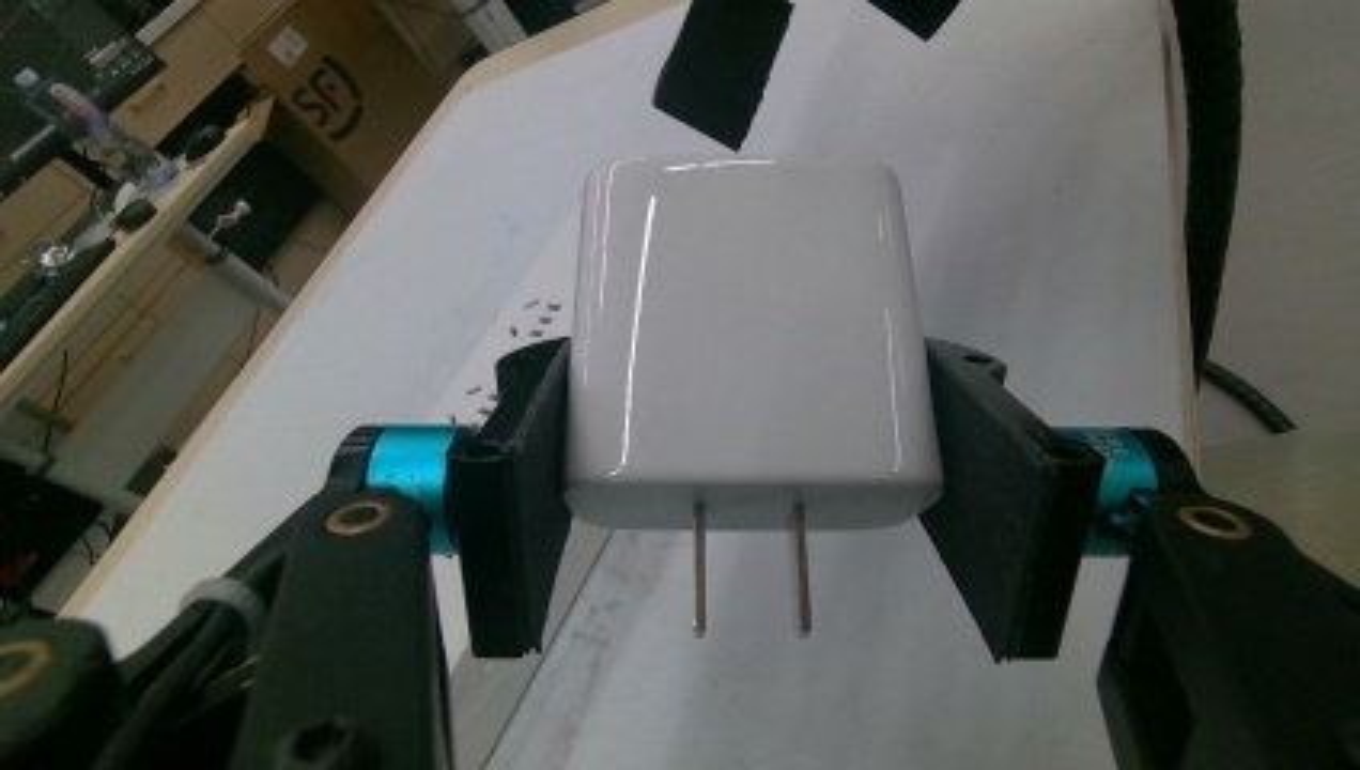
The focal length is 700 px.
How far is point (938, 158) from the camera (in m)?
0.256
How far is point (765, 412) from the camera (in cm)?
9.5
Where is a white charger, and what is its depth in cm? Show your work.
Position in the image: (752, 418)
Edge pixels: (572, 394), (928, 394)
Size in pixels = 928 - 572 = 356 px
Actual size ≈ 5.0 cm
Depth = focal length * actual size / size in pixels = 700 * 5.0 / 356 = 9.8 cm
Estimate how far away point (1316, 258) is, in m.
0.935
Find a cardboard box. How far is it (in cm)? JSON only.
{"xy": [357, 88], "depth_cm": 248.0}
